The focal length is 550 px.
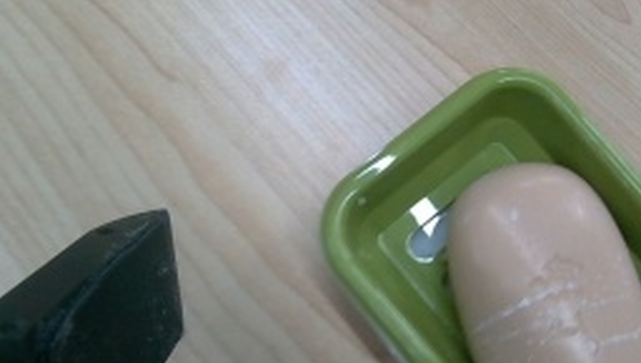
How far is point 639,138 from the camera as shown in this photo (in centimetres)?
19.8

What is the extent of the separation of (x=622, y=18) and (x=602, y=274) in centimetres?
11.7

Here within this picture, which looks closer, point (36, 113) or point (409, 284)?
point (409, 284)

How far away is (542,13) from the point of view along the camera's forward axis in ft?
0.698

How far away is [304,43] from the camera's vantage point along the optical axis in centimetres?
21.6

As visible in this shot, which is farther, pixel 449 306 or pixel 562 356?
pixel 449 306

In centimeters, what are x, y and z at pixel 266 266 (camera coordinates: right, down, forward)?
(-1.9, 3.1, 19.6)

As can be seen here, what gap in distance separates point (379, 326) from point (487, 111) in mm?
80

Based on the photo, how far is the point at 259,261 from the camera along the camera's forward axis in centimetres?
19.7

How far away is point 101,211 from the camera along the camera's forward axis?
0.206m

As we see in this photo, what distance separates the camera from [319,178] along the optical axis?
202 millimetres

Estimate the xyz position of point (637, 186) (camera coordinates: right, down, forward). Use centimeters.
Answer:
(9.8, 0.1, 15.7)

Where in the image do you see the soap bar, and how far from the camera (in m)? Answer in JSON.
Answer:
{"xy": [552, 304], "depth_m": 0.149}

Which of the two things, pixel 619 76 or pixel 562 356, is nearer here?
pixel 562 356

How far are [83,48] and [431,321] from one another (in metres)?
0.165

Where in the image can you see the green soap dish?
(386, 281)

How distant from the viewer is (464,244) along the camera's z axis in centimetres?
16.2

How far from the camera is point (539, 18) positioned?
212 millimetres

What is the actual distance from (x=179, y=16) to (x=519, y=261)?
15.7 centimetres
